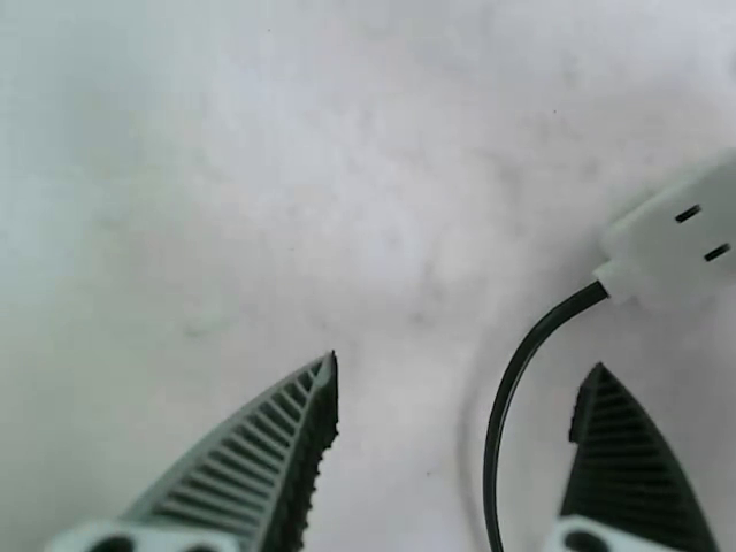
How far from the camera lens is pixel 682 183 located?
139 millimetres

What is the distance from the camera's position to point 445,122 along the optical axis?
14.7 cm

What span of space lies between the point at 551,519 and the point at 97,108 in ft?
0.58

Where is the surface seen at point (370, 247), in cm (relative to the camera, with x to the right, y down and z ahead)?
(0.4, -0.7, 15.0)

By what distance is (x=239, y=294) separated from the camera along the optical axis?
6.12 inches

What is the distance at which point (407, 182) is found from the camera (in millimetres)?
148

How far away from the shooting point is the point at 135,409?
0.16 metres

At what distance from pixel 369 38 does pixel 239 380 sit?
0.11m

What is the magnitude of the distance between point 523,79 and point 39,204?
0.15 m

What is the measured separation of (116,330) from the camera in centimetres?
16.0

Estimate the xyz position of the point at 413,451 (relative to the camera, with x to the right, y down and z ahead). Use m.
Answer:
(0.016, 0.052, 0.151)

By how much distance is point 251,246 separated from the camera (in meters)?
0.15

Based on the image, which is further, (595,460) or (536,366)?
(536,366)

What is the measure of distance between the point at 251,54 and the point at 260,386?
0.10 m

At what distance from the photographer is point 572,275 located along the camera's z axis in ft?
0.47

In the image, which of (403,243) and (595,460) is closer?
(595,460)

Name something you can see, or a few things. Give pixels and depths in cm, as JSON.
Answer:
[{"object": "white outlet socket", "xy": [680, 242], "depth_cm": 14.0}]
